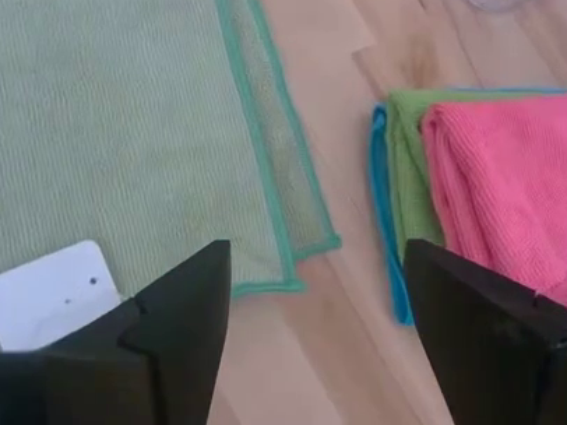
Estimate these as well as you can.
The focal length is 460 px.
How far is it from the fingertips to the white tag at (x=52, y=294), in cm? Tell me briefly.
The Euclidean distance from the gripper fingertips to the white tag at (x=52, y=294) is 15.2 centimetres.
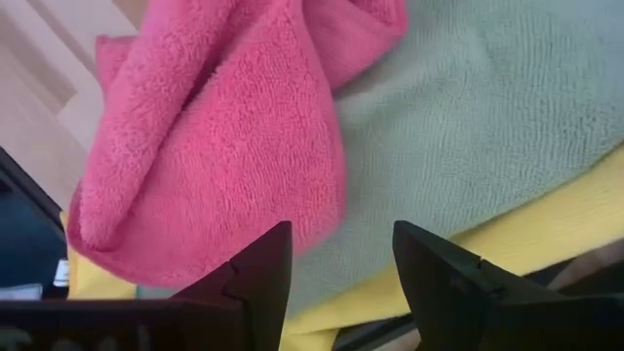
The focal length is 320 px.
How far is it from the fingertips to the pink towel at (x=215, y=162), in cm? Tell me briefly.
The Euclidean distance from the gripper fingertips to the pink towel at (x=215, y=162) is 7.5 centimetres.
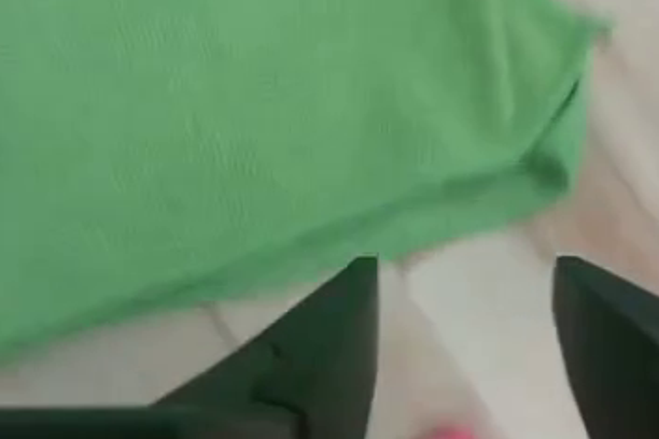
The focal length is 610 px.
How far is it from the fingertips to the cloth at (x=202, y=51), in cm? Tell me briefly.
The Euclidean distance from the gripper fingertips to the cloth at (x=202, y=51) is 9.7 centimetres.
